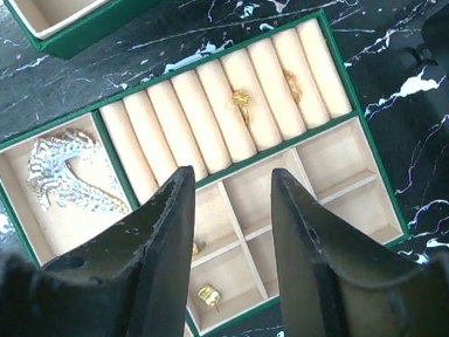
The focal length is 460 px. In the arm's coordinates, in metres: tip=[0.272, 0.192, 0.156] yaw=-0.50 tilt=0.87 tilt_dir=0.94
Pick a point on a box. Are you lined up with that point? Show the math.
Box: pixel (298, 123)
Spot straight below the gripper: (203, 147)
Error right in the picture ≈ 0.059 m
Error up in the picture ≈ 0.014 m
Picture right, in the arm's axes = (cos(yaw), sin(yaw)) = (cos(-0.50), sin(-0.50)) = (0.878, -0.479)
Picture up, in the arm's axes = (-sin(yaw), cos(yaw)) = (0.479, 0.878)
Move = error right × picture right + error up × picture up = 0.059 × (0.878, -0.479) + 0.014 × (0.479, 0.878) = (0.059, -0.016) m
Target = tip + move = (0.272, 0.192) + (0.059, -0.016) = (0.331, 0.176) m
Length of the move = √(0.059² + (-0.016)²) = 0.061 m
Lined up (within 0.02 m)? 0.061 ≥ 0.02, so no
